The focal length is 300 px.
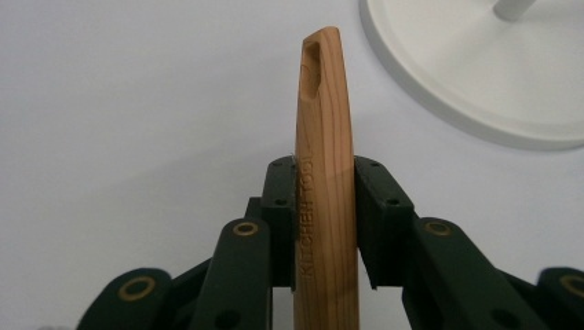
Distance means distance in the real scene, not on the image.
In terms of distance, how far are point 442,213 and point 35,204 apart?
0.681 ft

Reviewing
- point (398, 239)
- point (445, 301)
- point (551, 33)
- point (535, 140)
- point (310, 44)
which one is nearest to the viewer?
point (445, 301)

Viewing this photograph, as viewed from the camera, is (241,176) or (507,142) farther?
(507,142)

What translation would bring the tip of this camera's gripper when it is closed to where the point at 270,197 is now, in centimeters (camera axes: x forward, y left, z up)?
(-3.3, 1.5, -0.1)

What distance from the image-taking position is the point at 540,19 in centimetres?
22.2

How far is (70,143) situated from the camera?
6.16 inches

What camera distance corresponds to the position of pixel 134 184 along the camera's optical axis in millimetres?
152

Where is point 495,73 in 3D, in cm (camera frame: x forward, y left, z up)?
(20.0, -13.7, 6.2)

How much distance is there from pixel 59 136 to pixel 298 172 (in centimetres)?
14.1

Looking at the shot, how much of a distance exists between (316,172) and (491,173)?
137 millimetres

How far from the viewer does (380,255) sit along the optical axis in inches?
3.06

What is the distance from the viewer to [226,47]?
190 millimetres

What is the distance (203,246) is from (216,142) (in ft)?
0.184

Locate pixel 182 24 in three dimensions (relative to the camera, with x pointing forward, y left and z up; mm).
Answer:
(195, 72, 93)

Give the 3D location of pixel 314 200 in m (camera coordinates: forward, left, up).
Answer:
(0.091, -0.007, -0.011)

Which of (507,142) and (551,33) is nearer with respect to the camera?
(507,142)

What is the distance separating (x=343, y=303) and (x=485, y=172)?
0.447ft

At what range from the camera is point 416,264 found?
0.070 meters

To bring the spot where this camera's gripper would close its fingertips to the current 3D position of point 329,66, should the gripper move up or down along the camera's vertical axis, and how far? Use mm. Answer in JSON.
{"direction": "up", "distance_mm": 39}

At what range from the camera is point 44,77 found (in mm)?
170

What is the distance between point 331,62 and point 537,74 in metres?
0.191

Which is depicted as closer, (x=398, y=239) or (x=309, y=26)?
(x=398, y=239)

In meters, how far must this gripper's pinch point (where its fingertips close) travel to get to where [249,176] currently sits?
0.056

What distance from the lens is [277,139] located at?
0.553ft

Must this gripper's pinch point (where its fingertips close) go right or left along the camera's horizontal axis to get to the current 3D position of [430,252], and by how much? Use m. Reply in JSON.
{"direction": "right", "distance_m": 0.020}

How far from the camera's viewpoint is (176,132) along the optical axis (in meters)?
0.164

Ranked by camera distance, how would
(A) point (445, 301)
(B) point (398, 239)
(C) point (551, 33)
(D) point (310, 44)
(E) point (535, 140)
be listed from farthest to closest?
(C) point (551, 33) → (E) point (535, 140) → (D) point (310, 44) → (B) point (398, 239) → (A) point (445, 301)
